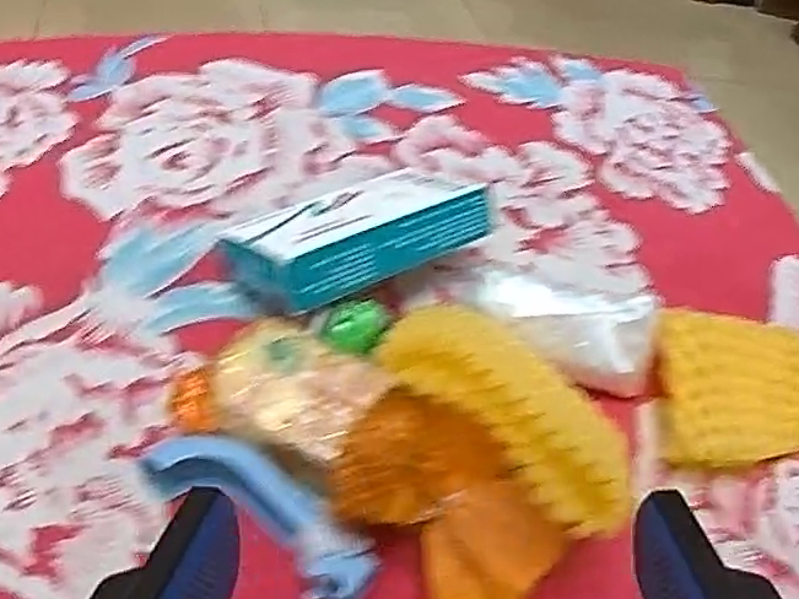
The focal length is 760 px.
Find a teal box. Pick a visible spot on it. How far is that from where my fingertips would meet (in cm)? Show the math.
Where the fingertips would meet: pixel (443, 503), depth ≈ 13.1 cm
Teal box: pixel (307, 255), depth ≈ 23.5 cm
Forward = object depth − fingertip depth = 23.5 − 13.1 = 10.4 cm
Right of the fingertips ≈ -4.3 cm
Down from the fingertips ≈ -5.1 cm
Distance = √(forward² + right² + down²) = √(10.4² + (-4.3)² + (-5.1)²) = 12.4 cm
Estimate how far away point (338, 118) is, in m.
0.355
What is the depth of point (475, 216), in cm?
27.7
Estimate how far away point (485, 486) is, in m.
0.199
